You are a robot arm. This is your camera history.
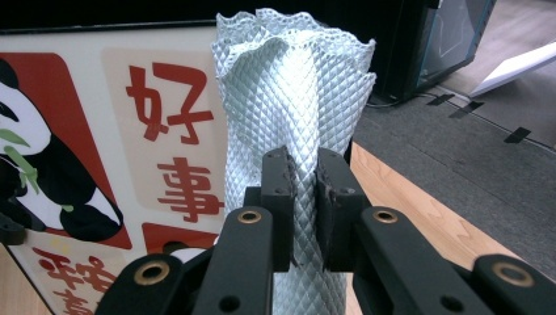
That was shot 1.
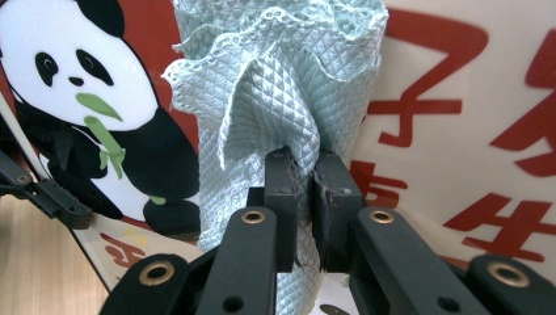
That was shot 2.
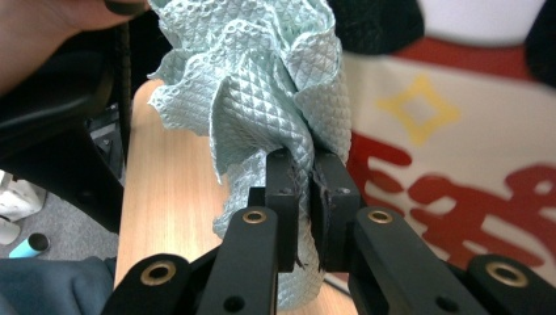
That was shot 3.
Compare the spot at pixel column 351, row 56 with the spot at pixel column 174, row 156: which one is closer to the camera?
Should be the spot at pixel column 351, row 56.
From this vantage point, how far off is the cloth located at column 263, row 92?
The depth is 86 millimeters.
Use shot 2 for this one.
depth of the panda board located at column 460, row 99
Looks like 84 millimeters.
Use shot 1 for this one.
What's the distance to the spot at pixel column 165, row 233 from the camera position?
Somewhere near 197 millimeters.
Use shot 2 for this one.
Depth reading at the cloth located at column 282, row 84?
It's roughly 81 millimeters from the lens.
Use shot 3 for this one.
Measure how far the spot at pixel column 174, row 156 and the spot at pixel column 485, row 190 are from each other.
263 millimeters
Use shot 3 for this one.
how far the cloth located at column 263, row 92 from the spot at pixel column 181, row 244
Roughly 187 millimeters.
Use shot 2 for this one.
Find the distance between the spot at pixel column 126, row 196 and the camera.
Maybe 173 millimeters.
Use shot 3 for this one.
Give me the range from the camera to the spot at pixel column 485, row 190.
It's about 79 millimeters away.
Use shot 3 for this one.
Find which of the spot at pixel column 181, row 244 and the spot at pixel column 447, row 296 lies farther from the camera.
The spot at pixel column 181, row 244 is deeper.
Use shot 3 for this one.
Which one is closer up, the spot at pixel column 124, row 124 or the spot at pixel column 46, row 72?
Going with the spot at pixel column 46, row 72.
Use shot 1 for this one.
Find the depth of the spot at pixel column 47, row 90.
162 millimeters or so.
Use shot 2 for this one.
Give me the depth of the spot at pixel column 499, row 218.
The spot at pixel column 499, row 218 sits about 101 millimeters away.
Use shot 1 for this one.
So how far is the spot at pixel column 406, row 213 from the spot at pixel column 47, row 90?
Estimated: 383 millimeters.
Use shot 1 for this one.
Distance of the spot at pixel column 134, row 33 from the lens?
Depth: 133 millimeters.
